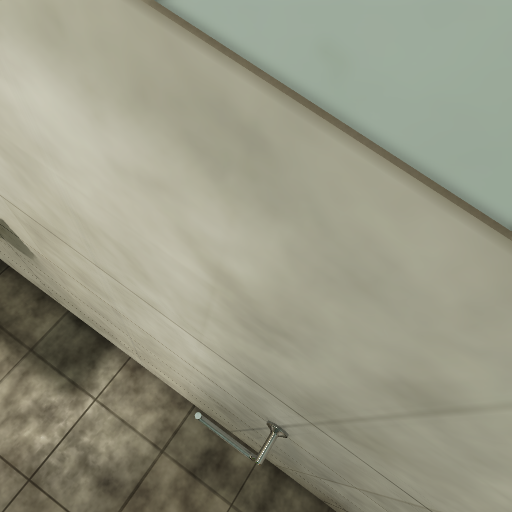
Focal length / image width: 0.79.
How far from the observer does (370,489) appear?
72.4 centimetres

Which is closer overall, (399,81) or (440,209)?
(399,81)

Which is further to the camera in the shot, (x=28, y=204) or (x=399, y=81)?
(x=28, y=204)

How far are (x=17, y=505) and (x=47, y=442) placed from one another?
0.19 m

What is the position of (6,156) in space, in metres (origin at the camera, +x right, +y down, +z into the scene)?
(-0.282, -0.112, 0.462)

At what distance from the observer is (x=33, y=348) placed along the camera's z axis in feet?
4.88

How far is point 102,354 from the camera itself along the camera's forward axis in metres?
1.52

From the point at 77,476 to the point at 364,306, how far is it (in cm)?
146.5

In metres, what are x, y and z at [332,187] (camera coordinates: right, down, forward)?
(0.035, -0.032, 0.189)

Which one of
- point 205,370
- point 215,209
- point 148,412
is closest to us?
point 215,209

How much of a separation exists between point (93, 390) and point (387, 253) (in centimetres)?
150.4

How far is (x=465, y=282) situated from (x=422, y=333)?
0.06 meters

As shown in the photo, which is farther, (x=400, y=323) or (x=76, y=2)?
(x=400, y=323)

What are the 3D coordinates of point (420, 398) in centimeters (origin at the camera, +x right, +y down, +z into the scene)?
(12.4, 10.8, 30.9)

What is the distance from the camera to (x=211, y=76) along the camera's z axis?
0.18m

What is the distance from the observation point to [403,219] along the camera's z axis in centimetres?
17.8

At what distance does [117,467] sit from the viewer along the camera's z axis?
1.39 meters

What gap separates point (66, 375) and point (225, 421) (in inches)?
24.26

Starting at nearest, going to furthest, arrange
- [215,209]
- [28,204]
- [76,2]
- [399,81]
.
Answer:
1. [399,81]
2. [76,2]
3. [215,209]
4. [28,204]

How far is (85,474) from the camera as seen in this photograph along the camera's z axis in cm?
136.3

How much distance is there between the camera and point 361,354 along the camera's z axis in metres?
0.31

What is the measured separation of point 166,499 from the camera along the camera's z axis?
1.38 metres

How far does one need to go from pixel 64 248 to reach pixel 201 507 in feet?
3.70
